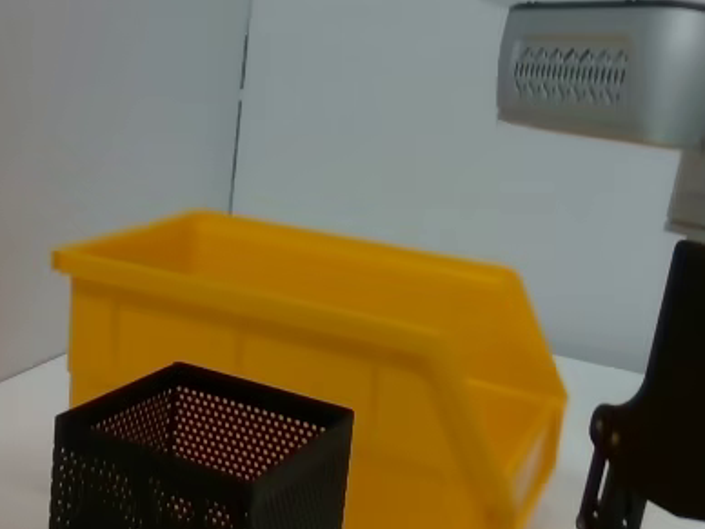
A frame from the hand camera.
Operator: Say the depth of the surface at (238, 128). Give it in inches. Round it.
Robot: 36 in
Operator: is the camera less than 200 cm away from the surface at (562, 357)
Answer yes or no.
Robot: yes
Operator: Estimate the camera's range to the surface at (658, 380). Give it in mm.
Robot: 400 mm
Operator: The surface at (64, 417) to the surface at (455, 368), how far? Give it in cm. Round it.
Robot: 17 cm
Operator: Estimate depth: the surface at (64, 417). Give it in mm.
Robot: 338 mm
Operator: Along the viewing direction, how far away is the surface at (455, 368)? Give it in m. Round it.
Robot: 0.45 m
